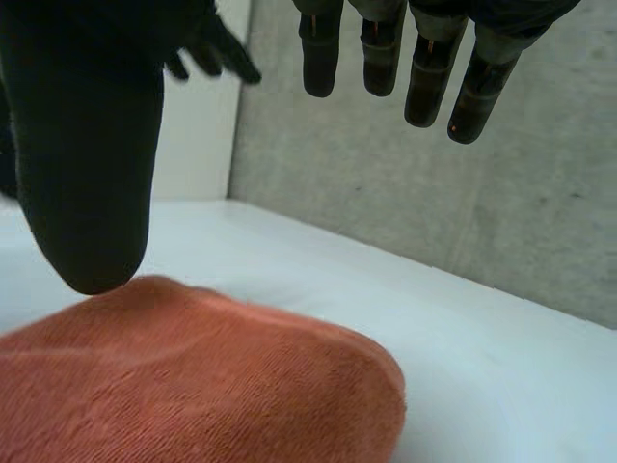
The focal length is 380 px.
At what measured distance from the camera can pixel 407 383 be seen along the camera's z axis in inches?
12.22

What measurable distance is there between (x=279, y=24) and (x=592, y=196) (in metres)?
0.674

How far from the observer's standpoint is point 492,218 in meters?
0.596

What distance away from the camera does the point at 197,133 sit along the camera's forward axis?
2.739 feet

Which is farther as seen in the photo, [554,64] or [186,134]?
[186,134]

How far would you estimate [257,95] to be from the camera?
0.880 meters

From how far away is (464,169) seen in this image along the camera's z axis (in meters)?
0.616

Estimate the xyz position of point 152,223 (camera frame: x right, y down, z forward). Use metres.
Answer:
(-0.270, -0.009, 0.673)

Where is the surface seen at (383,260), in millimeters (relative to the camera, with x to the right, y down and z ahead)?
(135, 56, 656)

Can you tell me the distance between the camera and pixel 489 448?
0.248 m

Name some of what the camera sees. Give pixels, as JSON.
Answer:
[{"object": "towel", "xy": [192, 386]}]

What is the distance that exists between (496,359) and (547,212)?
286mm

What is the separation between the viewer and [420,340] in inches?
15.39

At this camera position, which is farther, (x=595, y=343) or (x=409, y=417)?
(x=595, y=343)

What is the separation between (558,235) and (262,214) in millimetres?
552

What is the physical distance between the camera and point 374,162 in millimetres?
713

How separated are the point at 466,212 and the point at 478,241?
0.167 ft

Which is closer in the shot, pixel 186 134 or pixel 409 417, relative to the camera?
pixel 409 417
